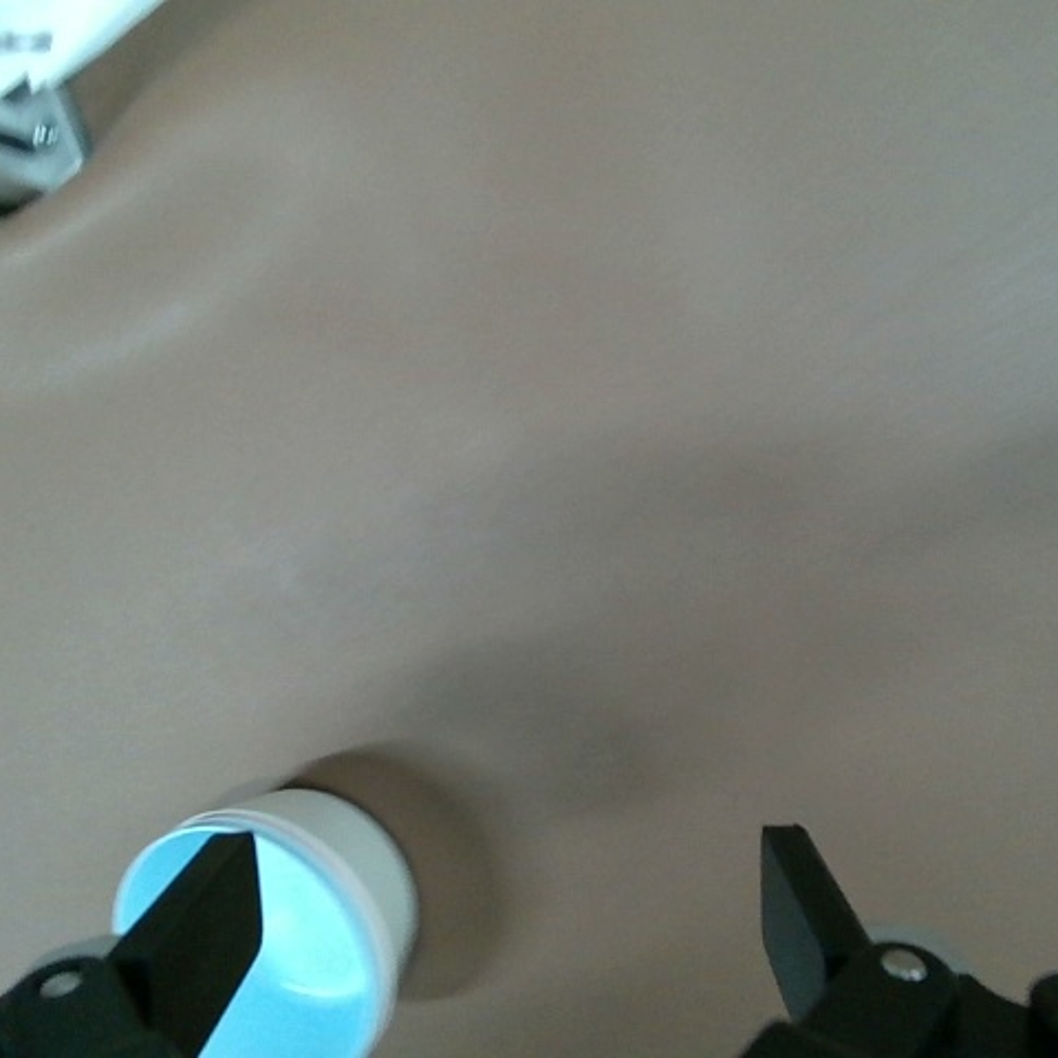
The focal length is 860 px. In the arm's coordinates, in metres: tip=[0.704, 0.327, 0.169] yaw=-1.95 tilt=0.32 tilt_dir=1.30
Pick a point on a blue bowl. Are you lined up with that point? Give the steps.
Blue bowl: pixel (314, 944)
Spot straight below the gripper: (677, 621)
Offset right in the picture ≈ -0.143 m
Offset up in the picture ≈ -0.136 m
Picture right, in the arm's axes = (cos(yaw), sin(yaw)) = (cos(-1.95), sin(-1.95)) = (-0.370, -0.929)
Picture up, in the arm's axes = (-sin(yaw), cos(yaw)) = (0.929, -0.370)
Move = offset right × picture right + offset up × picture up = -0.143 × (-0.370, -0.929) + (-0.136) × (0.929, -0.370) = (-0.073, 0.183) m
New position = tip + move = (0.704, 0.327) + (-0.073, 0.183) = (0.631, 0.510) m
Length of the move = √((-0.073)² + 0.183²) = 0.197 m
Lined up (within 0.02 m)? 0.197 ≥ 0.02, so no
